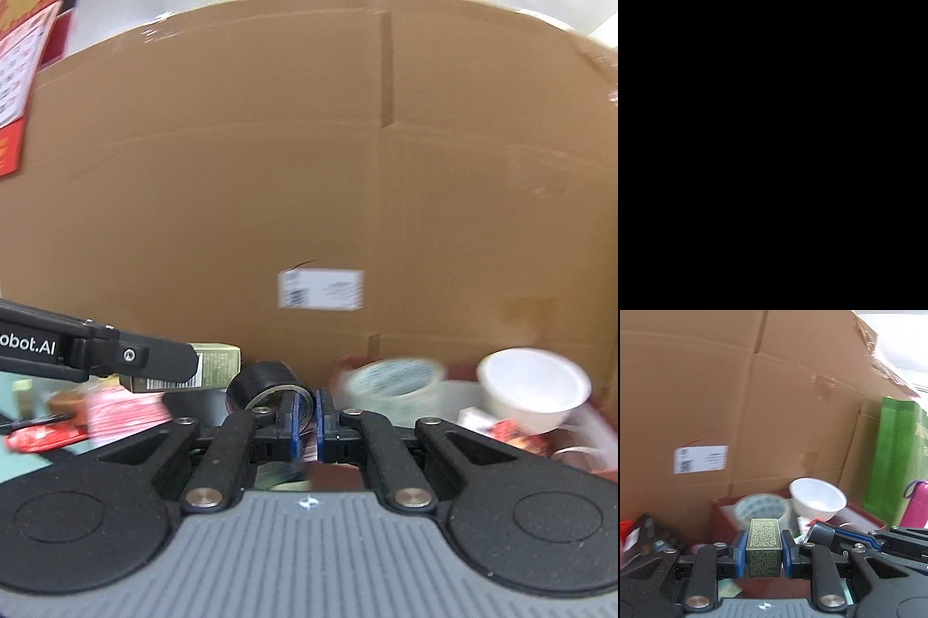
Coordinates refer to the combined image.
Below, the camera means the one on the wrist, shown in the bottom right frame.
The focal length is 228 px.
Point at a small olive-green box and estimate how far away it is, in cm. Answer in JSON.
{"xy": [763, 547], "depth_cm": 11.3}
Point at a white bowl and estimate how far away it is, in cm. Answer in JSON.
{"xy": [817, 497], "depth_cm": 50.2}
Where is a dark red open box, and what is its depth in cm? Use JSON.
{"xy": [722, 518], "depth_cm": 35.3}
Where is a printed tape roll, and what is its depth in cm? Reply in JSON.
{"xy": [763, 508], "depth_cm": 40.1}
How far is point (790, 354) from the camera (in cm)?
34.3
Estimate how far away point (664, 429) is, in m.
0.288
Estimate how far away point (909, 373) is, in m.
2.394
